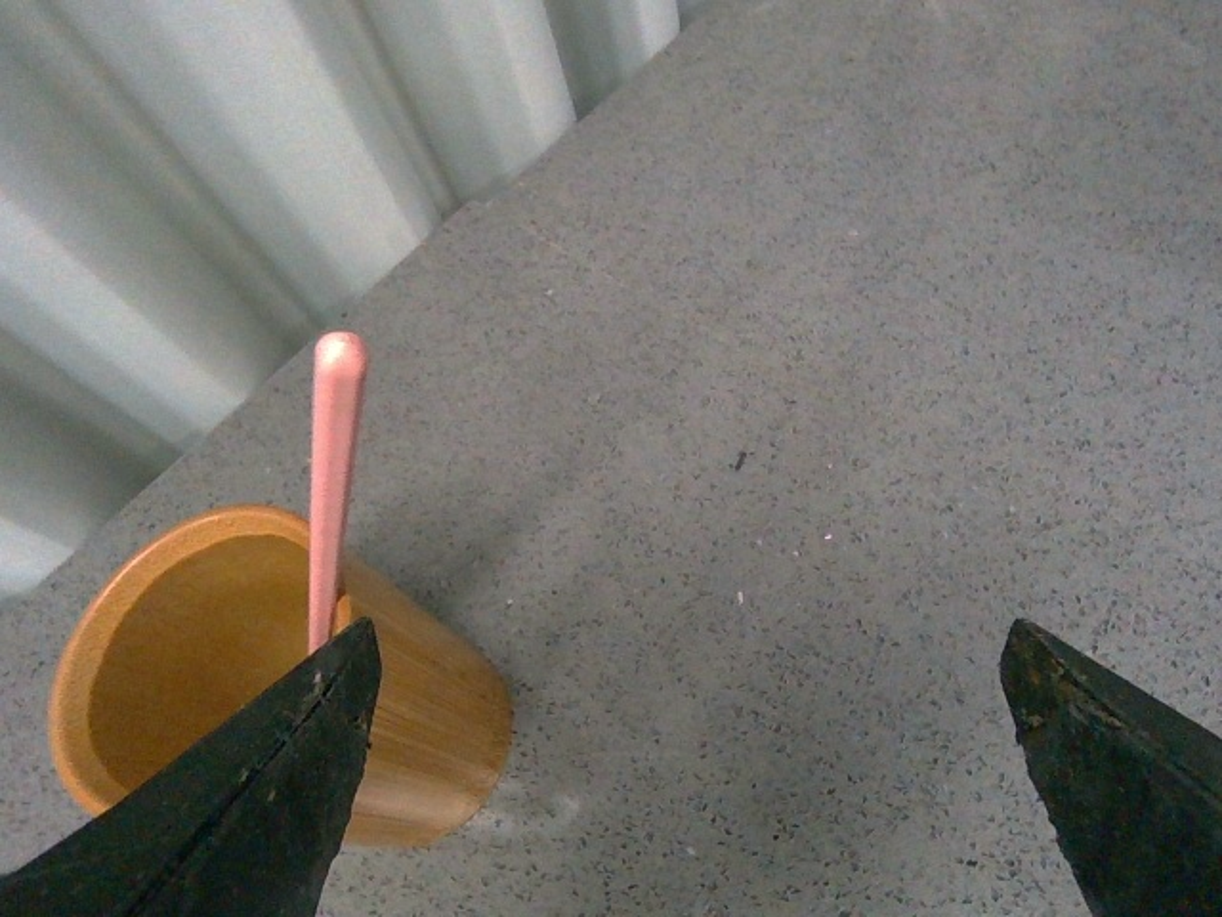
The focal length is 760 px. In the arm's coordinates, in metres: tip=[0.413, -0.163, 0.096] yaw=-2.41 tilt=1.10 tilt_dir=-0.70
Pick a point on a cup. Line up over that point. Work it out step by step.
Cup: pixel (197, 621)
Going straight down, the gripper lands at: (775, 826)
Error right in the picture ≈ -0.155 m
Error up in the picture ≈ 0.042 m
Picture right, in the arm's axes = (cos(yaw), sin(yaw)) = (cos(-2.41), sin(-2.41)) = (-0.744, -0.668)
Picture up, in the arm's axes = (-sin(yaw), cos(yaw)) = (0.668, -0.744)
Move = error right × picture right + error up × picture up = -0.155 × (-0.744, -0.668) + 0.042 × (0.668, -0.744) = (0.143, 0.072) m
Goal = tip + move = (0.413, -0.163) + (0.143, 0.072) = (0.556, -0.091) m
Length of the move = √(0.143² + 0.072²) = 0.160 m
Lined up before moving (within 0.02 m)? 0.160 ≥ 0.02, so no
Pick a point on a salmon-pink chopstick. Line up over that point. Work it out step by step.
Salmon-pink chopstick: pixel (340, 362)
Going straight down, the gripper lands at: (775, 826)
Error right in the picture ≈ -0.047 m
Error up in the picture ≈ 0.041 m
Picture right, in the arm's axes = (cos(yaw), sin(yaw)) = (cos(-2.41), sin(-2.41)) = (-0.744, -0.668)
Picture up, in the arm's axes = (-sin(yaw), cos(yaw)) = (0.668, -0.744)
Move = error right × picture right + error up × picture up = -0.047 × (-0.744, -0.668) + 0.041 × (0.668, -0.744) = (0.062, 0.001) m
Goal = tip + move = (0.413, -0.163) + (0.062, 0.001) = (0.475, -0.162) m
Length of the move = √(0.062² + 0.001²) = 0.062 m
Lined up before moving (within 0.02 m)? 0.062 ≥ 0.02, so no
